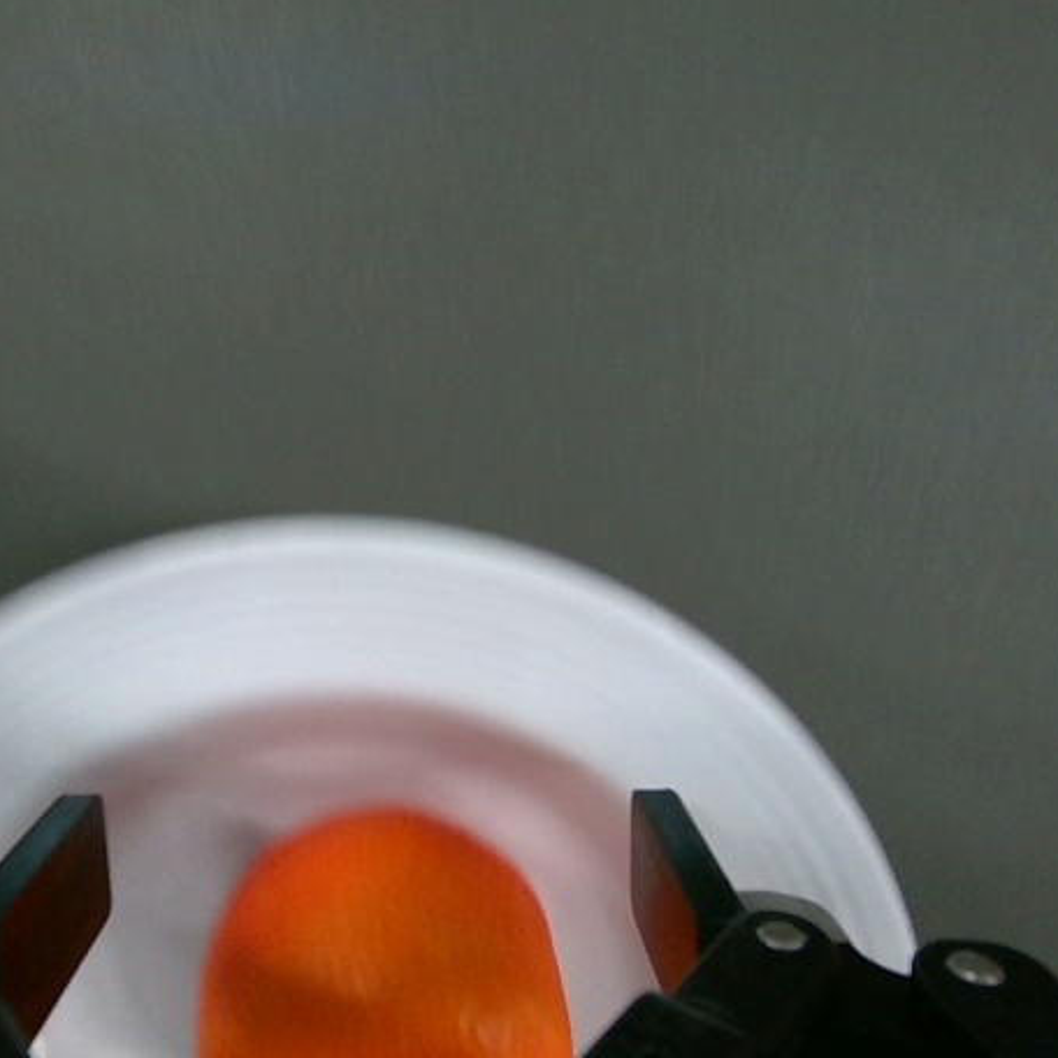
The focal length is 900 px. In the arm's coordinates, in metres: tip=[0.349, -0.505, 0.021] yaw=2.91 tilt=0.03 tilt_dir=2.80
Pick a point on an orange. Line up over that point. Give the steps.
Orange: pixel (388, 931)
Spot straight below the gripper: (372, 850)
Offset right in the picture ~ 0.003 m
Offset up in the picture ~ -0.005 m
Picture right, in the arm's axes = (cos(yaw), sin(yaw)) = (cos(2.91), sin(2.91)) = (-0.973, 0.230)
Picture up, in the arm's axes = (-sin(yaw), cos(yaw)) = (-0.230, -0.973)
Move = offset right * picture right + offset up * picture up = 0.003 * (-0.973, 0.230) + (-0.005) * (-0.230, -0.973) = (-0.002, 0.006) m
New position = tip + move = (0.349, -0.505) + (-0.002, 0.006) = (0.347, -0.499) m
Distance to move = sqrt((-0.002)**2 + 0.006**2) = 0.006 m
Already lined up (within 0.02 m)? 0.006 < 0.02, so yes
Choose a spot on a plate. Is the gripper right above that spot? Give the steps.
Plate: pixel (330, 618)
Spot straight below the gripper: (372, 850)
Offset right in the picture ~ -0.006 m
Offset up in the picture ~ 0.043 m
Picture right, in the arm's axes = (cos(yaw), sin(yaw)) = (cos(2.91), sin(2.91)) = (-0.973, 0.230)
Picture up, in the arm's axes = (-sin(yaw), cos(yaw)) = (-0.230, -0.973)
Move = offset right * picture right + offset up * picture up = -0.006 * (-0.973, 0.230) + 0.043 * (-0.230, -0.973) = (-0.004, -0.043) m
New position = tip + move = (0.349, -0.505) + (-0.004, -0.043) = (0.345, -0.548) m
Distance to move = sqrt((-0.004)**2 + (-0.043)**2) = 0.043 m
Lined up (within 0.02 m)? 0.043 >= 0.02, so no
